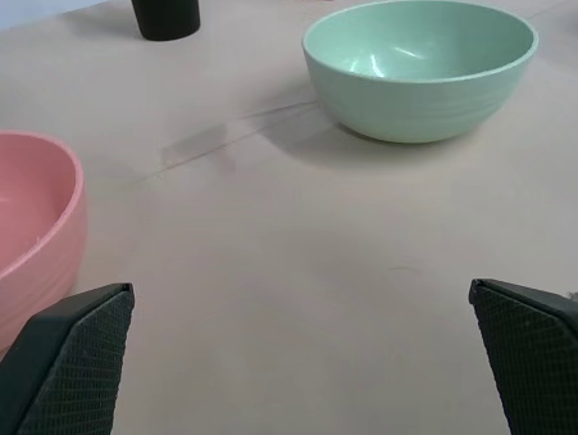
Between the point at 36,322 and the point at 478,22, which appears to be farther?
the point at 478,22

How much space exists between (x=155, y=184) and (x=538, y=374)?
0.882ft

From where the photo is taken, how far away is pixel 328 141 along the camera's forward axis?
33.4 cm

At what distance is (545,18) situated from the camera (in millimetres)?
477

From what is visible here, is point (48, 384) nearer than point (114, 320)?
Yes

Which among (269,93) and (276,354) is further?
(269,93)

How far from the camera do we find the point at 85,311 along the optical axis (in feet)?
0.252

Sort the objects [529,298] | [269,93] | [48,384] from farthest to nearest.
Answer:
[269,93], [529,298], [48,384]

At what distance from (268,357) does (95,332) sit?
129mm

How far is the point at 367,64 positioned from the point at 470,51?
0.068 meters

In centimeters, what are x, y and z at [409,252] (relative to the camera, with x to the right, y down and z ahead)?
(5.6, 1.7, 23.9)

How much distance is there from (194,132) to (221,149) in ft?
0.113

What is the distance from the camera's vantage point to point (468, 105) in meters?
0.278

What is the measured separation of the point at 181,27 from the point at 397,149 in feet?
1.036

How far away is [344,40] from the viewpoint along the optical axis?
0.361 meters

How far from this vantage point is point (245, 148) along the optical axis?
1.116 ft

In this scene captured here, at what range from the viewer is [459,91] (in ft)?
0.874

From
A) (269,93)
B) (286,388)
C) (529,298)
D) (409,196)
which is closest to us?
(529,298)

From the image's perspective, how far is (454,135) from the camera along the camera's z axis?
302 mm

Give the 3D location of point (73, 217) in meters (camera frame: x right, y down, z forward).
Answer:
(-0.086, 0.000, 0.199)

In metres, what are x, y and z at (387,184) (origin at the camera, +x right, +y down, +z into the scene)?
(0.054, -0.018, 0.288)

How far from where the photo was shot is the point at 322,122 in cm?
35.5
